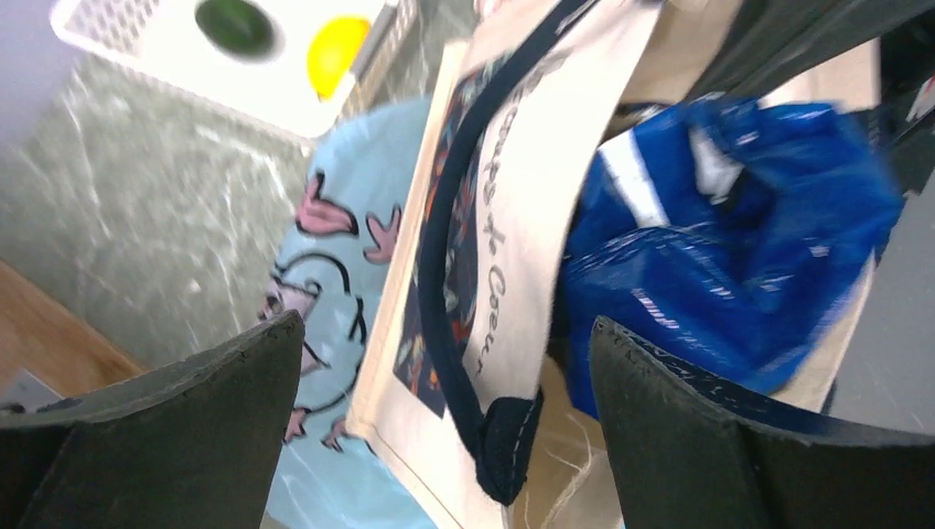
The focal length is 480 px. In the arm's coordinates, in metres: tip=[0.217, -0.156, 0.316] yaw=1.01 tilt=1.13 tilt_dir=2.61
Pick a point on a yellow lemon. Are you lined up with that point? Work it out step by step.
Yellow lemon: at (339, 39)
Going straight down, the gripper lands at: (481, 363)
Offset right in the picture ≈ -0.130 m
Offset up in the picture ≈ 0.293 m
Picture right, in the arm's axes = (cos(yaw), sin(yaw)) = (cos(1.01), sin(1.01)) = (0.532, 0.847)
Picture up, in the arm's axes = (-sin(yaw), cos(yaw)) = (-0.847, 0.532)
Move = offset right × picture right + offset up × picture up = -0.130 × (0.532, 0.847) + 0.293 × (-0.847, 0.532) = (-0.317, 0.046) m
Goal = tip + move = (0.217, -0.156) + (-0.317, 0.046) = (-0.100, -0.110) m
Length of the move = √((-0.317)² + 0.046²) = 0.320 m
Lined up (within 0.02 m)? 0.320 ≥ 0.02, so no
